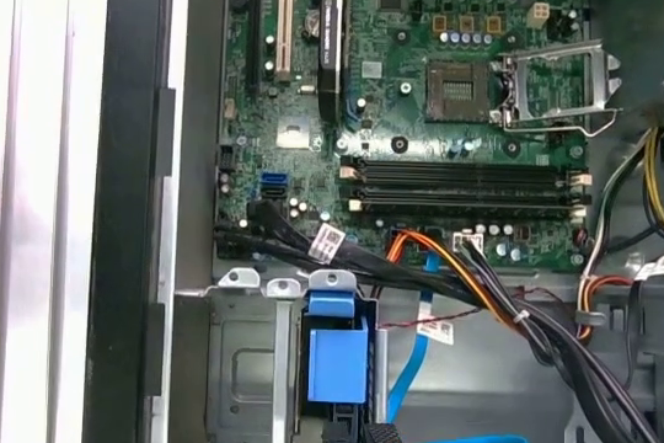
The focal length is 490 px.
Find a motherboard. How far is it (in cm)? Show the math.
Pixel: (403, 92)
Opposite edges: (223, 96), (583, 115)
Size in the image = √((583 − 223)² + (115 − 96)²) = 361 px
True size ≈ 23.3 cm
Distance from the camera = focal length × true size / size in the image = 490 × 23.3 / 361 = 31.6 cm
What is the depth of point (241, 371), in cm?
33.1
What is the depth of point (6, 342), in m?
0.339
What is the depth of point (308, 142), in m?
0.325
